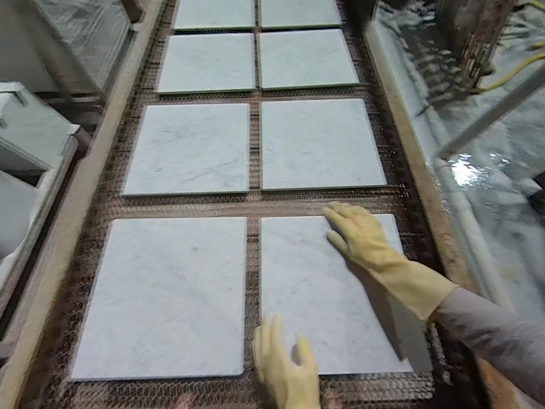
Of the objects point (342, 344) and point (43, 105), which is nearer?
point (342, 344)

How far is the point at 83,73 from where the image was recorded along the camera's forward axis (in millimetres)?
1355

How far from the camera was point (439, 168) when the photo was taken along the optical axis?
136.0cm

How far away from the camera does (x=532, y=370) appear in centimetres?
27.6

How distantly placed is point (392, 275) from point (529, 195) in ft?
5.022

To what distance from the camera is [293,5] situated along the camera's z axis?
3.292 feet

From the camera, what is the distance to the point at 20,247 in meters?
1.132

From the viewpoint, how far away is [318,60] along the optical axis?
82.7 cm

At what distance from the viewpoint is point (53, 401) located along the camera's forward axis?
0.438 metres

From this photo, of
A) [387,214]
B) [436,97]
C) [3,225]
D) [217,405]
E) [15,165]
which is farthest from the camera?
[436,97]

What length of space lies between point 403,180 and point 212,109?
560 millimetres

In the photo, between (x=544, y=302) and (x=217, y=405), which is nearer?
(x=217, y=405)

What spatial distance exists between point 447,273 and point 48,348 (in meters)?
0.796

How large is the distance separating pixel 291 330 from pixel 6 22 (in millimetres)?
1690

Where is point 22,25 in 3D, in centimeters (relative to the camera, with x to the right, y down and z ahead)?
(-111.9, -80.2, 111.4)

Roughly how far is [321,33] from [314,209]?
697 millimetres

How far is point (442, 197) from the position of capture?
1.329 meters

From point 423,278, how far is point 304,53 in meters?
0.789

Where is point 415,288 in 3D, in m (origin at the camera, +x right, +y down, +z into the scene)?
(0.236, 0.139, 0.412)

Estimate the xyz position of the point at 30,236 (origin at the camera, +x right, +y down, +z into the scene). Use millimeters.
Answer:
(-1132, 149, 1163)

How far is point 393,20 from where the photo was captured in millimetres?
2209

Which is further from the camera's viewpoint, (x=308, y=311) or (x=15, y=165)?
(x=15, y=165)

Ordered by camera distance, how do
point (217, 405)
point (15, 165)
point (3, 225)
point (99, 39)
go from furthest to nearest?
point (99, 39) → point (15, 165) → point (3, 225) → point (217, 405)
